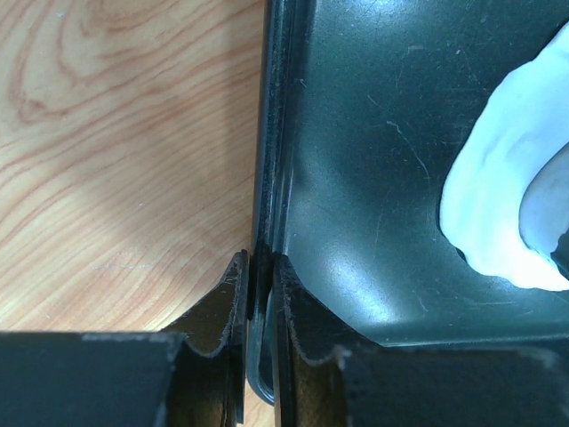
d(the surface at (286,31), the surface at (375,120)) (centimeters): 4.3
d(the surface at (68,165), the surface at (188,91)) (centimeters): 4.8
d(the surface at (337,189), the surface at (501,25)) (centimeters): 7.4
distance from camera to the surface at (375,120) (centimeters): 13.6
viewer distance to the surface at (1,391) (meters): 0.029
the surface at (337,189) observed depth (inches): 5.8
